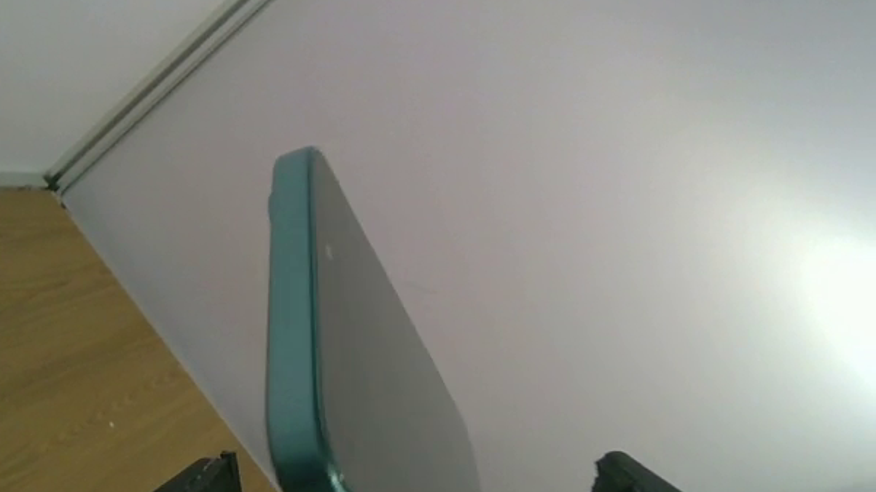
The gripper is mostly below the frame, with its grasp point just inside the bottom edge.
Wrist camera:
- To get the tool pointing straight at the phone at column 372, row 456, which way do I go and by how much?
- 0.6 centimeters left and 1.0 centimeters up
